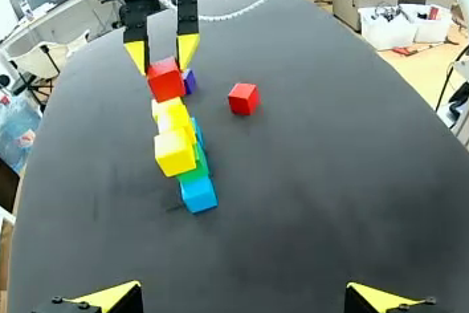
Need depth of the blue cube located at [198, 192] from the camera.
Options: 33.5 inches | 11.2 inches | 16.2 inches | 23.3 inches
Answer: 11.2 inches
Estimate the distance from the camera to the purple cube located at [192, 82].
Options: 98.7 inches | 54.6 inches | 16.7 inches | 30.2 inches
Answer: 16.7 inches
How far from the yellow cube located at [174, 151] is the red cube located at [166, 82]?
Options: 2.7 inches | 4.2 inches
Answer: 2.7 inches
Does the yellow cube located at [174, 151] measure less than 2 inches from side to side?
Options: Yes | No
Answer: Yes
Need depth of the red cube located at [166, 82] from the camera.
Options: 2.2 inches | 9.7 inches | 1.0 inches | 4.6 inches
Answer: 9.7 inches
